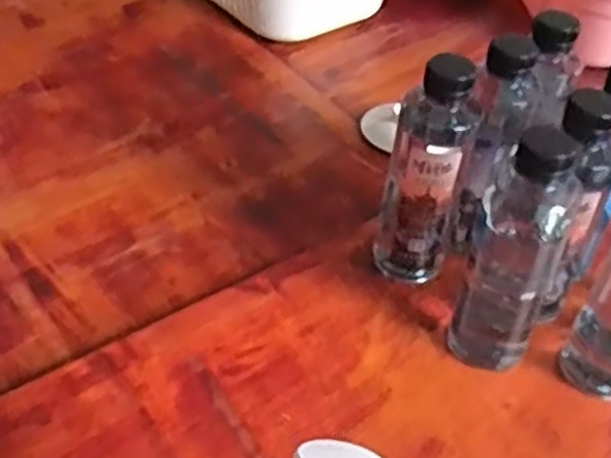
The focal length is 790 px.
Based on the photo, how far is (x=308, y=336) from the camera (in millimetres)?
548

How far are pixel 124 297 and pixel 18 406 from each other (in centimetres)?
12.3

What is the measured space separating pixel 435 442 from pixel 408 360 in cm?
6.0

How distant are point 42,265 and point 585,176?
393mm

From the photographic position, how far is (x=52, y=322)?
57.2cm

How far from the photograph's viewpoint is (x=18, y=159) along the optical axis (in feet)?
2.269

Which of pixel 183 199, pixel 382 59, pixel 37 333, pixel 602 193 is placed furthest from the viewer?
pixel 382 59

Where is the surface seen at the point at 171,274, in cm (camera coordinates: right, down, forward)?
(-10.4, 3.5, 61.1)

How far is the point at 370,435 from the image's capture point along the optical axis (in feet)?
1.643

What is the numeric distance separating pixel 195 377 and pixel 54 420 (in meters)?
0.090

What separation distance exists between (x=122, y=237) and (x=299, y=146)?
197 millimetres

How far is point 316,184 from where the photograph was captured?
2.316 ft

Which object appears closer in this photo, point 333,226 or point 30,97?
point 333,226

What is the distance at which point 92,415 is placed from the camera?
0.494 metres

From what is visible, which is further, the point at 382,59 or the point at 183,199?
the point at 382,59

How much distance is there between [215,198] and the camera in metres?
0.681

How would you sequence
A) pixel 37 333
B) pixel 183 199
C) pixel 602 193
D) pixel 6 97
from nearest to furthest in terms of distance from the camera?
1. pixel 602 193
2. pixel 37 333
3. pixel 183 199
4. pixel 6 97

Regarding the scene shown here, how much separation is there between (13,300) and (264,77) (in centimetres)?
36.0

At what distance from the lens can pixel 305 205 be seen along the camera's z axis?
687 millimetres

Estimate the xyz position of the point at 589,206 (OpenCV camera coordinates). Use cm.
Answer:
(17.8, -1.5, 49.8)

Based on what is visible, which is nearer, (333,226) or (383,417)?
(383,417)

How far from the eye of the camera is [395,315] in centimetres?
57.4

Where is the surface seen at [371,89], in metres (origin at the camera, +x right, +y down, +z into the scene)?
(0.068, -0.147, 0.820)
